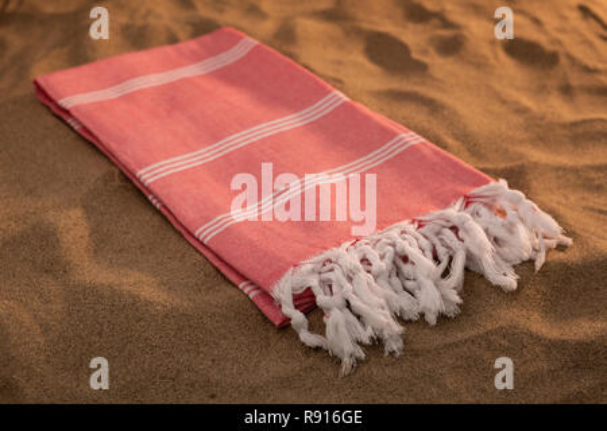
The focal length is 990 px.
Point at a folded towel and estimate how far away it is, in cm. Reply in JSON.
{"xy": [298, 186], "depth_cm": 81.9}
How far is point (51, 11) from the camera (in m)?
1.137
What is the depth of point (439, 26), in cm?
109.6
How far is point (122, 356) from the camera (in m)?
0.705
